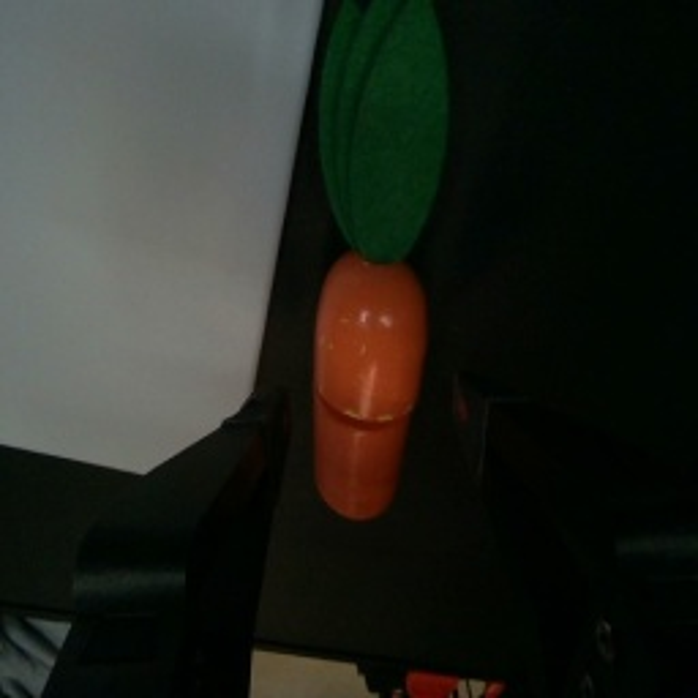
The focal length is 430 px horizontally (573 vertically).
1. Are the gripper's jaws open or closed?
The jaws are open, with a gap between them.
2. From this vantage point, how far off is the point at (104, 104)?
5.5 inches
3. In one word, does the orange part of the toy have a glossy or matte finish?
Glossy
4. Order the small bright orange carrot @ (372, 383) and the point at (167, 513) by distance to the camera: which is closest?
the point at (167, 513)
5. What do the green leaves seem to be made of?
They seem to be made of felt.
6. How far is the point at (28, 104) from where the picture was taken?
5.5 inches
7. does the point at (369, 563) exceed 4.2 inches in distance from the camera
yes
